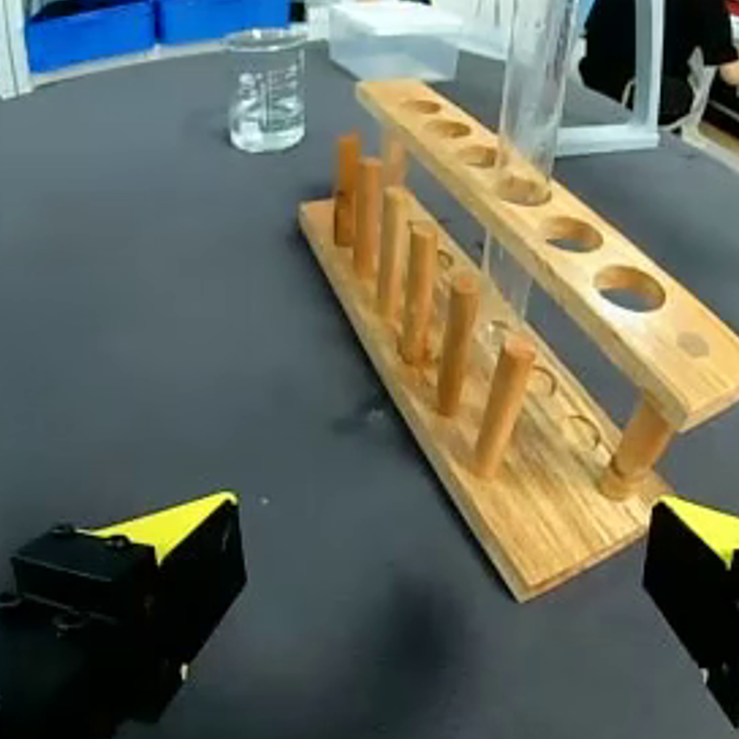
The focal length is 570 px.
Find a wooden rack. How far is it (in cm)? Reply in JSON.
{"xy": [555, 490], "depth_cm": 18.8}
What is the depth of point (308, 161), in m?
0.398
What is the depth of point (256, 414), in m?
0.218
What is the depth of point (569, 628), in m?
0.161
